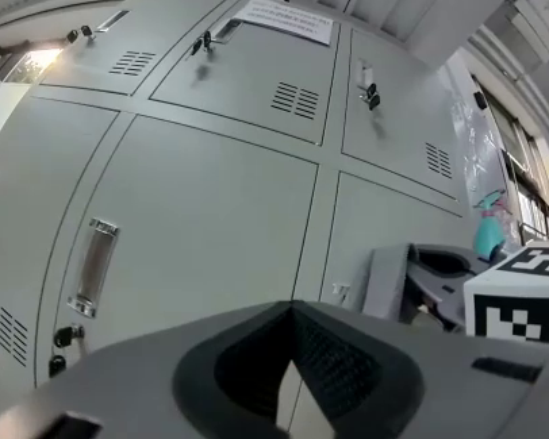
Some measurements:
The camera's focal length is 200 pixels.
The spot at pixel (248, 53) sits 30 centimeters from the camera.
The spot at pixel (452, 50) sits 78 centimeters from the camera.
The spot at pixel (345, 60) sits 33 centimeters from the camera.
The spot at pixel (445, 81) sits 127 centimeters from the camera.
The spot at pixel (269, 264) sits 22 centimeters from the camera.
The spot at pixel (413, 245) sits 20 centimeters from the camera.
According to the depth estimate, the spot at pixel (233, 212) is 23 centimeters from the camera.
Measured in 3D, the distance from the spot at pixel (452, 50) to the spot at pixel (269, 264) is 172 centimeters.
